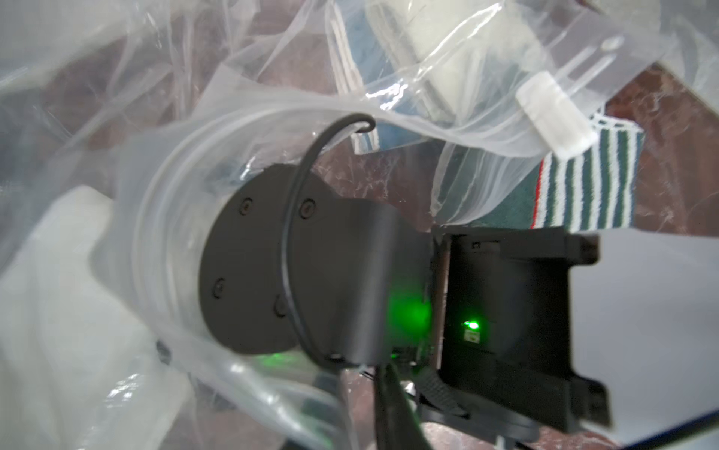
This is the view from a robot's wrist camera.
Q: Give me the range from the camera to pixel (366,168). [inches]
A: approx. 11.2 in
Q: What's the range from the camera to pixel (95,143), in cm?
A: approx. 26.9 cm
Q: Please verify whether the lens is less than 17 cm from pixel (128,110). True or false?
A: false
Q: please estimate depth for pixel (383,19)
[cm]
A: approx. 27.5 cm
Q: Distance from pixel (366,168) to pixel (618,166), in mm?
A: approx. 267 mm
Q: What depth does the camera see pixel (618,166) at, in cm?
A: approx. 26.6 cm
